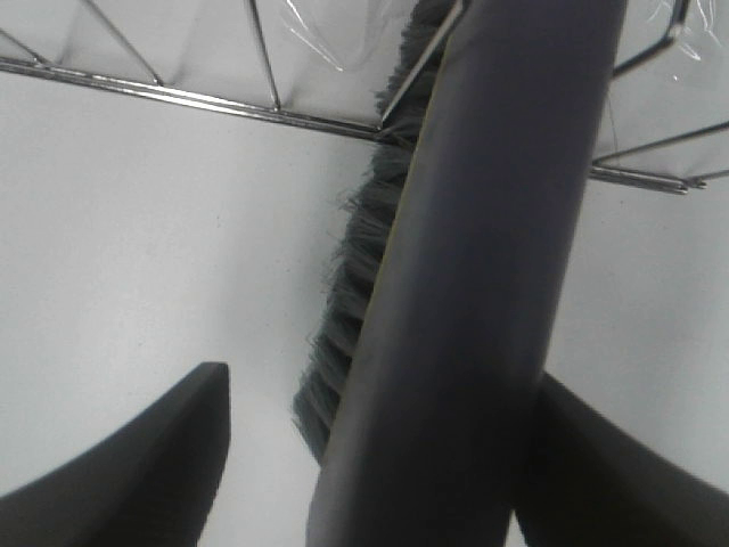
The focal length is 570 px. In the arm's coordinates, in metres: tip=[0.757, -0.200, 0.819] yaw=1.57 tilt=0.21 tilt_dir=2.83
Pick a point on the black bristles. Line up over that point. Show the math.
Black bristles: pixel (352, 286)
Going straight down, the gripper lands at: (366, 401)
Error right in the picture ≈ 0.002 m
Error up in the picture ≈ 0.007 m
Picture right, in the arm's axes = (cos(yaw), sin(yaw)) = (cos(1.57), sin(1.57)) = (0.001, 1.000)
Picture up, in the arm's axes = (-sin(yaw), cos(yaw)) = (-1.000, 0.001)
Move = error right × picture right + error up × picture up = 0.002 × (0.001, 1.000) + 0.007 × (-1.000, 0.001) = (-0.007, 0.002) m
New position = tip + move = (0.757, -0.200) + (-0.007, 0.002) = (0.750, -0.198) m
Distance to move = √((-0.007)² + 0.002²) = 0.007 m
Lined up to begin with (within 0.02 m)? 0.007 < 0.02, so yes
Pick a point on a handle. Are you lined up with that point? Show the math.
Handle: pixel (478, 286)
Going straight down, the gripper lands at: (366, 401)
Error right in the picture ≈ 0.018 m
Error up in the picture ≈ 0.029 m
Picture right, in the arm's axes = (cos(yaw), sin(yaw)) = (cos(1.57), sin(1.57)) = (0.001, 1.000)
Picture up, in the arm's axes = (-sin(yaw), cos(yaw)) = (-1.000, 0.001)
Move = error right × picture right + error up × picture up = 0.018 × (0.001, 1.000) + 0.029 × (-1.000, 0.001) = (-0.029, 0.018) m
New position = tip + move = (0.757, -0.200) + (-0.029, 0.018) = (0.728, -0.182) m
Distance to move = √((-0.029)² + 0.018²) = 0.034 m
Lined up (within 0.02 m)? 0.034 ≥ 0.02, so no
